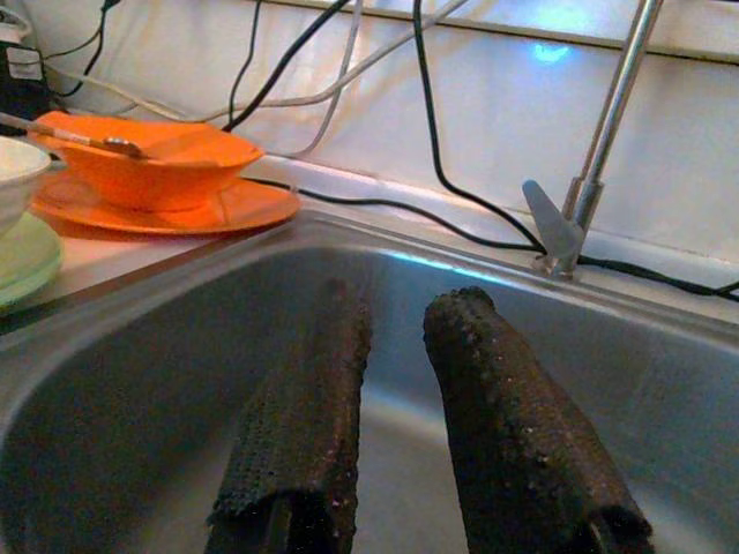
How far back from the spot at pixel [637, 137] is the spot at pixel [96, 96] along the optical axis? 18.8 centimetres
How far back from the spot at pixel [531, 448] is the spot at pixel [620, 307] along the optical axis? 31.6 centimetres
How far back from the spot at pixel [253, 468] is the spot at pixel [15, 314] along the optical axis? 16.9 centimetres
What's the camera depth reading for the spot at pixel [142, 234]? 34.7 centimetres
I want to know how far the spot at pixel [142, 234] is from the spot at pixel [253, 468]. 33.3 centimetres
